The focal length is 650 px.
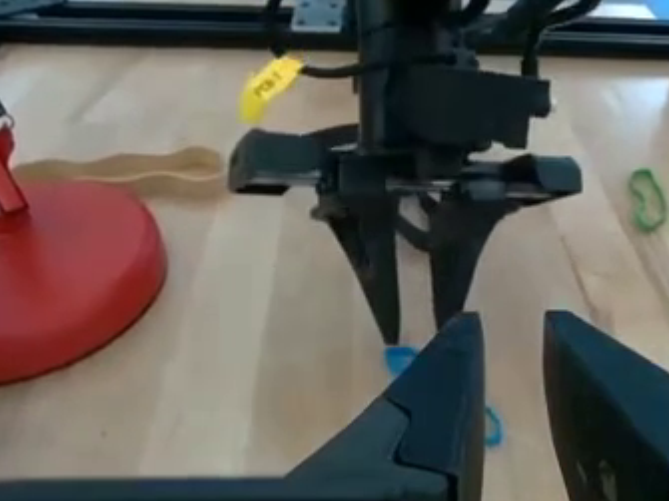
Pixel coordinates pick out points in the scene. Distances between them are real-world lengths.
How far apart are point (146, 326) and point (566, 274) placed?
0.813ft

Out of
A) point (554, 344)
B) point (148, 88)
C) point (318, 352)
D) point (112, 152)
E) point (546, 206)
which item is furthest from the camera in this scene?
point (148, 88)

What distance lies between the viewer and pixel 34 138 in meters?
0.538

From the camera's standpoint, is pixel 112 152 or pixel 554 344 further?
pixel 112 152

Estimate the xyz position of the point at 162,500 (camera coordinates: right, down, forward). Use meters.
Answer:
(-0.009, 0.013, 0.038)

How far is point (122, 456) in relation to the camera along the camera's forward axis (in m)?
0.318

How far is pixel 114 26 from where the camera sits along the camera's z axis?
2.200 ft

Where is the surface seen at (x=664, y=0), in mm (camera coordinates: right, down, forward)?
(1522, -1161, 2732)

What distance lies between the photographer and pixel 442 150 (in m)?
0.310

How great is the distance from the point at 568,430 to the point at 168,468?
25.7cm

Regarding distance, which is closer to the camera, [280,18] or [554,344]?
[554,344]

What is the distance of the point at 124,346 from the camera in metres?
0.369

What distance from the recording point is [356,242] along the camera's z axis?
0.332 metres

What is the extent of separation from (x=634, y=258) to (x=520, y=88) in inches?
7.30

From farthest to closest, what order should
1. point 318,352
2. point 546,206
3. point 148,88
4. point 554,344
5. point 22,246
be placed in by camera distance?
1. point 148,88
2. point 546,206
3. point 22,246
4. point 318,352
5. point 554,344

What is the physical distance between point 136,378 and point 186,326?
0.039m

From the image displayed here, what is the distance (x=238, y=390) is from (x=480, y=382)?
0.273 meters

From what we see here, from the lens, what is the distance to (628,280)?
0.385 metres

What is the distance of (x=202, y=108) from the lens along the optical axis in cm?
57.1

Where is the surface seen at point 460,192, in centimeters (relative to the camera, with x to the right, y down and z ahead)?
(6.6, -3.0, 33.2)

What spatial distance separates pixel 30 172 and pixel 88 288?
0.163 meters

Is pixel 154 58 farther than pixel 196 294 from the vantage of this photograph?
Yes

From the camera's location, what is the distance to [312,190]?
18.58 inches
